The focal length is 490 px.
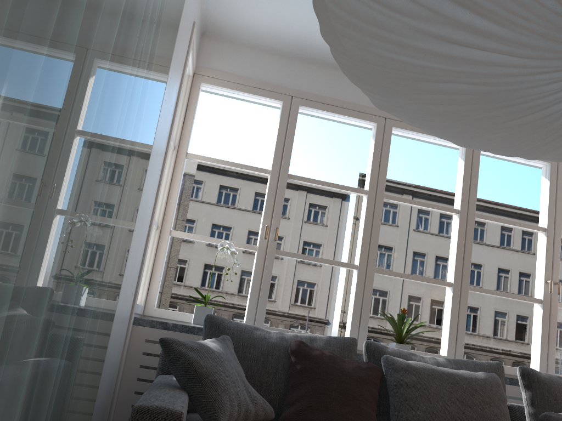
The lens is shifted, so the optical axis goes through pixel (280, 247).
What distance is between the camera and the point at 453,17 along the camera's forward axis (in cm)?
93

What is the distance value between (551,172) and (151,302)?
3030mm

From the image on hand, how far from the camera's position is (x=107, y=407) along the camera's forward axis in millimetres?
2326

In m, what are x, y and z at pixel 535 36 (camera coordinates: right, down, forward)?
(0.49, -0.40, 0.93)

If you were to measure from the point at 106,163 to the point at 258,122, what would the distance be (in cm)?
2942

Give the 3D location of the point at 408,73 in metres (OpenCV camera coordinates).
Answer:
(0.30, -0.41, 1.16)

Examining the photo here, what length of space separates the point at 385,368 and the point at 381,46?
1.75m

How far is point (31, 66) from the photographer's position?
2.66 ft

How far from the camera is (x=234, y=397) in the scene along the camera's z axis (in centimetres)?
196

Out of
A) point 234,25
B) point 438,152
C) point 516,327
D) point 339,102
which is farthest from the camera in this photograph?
point 516,327

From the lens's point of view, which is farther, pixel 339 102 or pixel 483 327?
pixel 483 327

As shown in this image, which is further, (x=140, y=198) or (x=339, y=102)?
(x=339, y=102)

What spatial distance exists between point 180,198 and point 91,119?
6058 centimetres

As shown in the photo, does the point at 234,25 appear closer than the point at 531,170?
Yes

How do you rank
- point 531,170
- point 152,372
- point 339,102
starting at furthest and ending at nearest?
point 531,170 > point 339,102 > point 152,372

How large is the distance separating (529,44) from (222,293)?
194ft

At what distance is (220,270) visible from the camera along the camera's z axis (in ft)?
196

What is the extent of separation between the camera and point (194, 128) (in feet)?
99.6

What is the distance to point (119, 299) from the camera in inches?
81.9

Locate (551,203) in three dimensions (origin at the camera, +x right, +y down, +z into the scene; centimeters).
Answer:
(200, -32, 359)

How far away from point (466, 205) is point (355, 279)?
1632cm

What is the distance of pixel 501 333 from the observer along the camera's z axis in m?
47.5

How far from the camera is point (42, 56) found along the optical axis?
0.85m
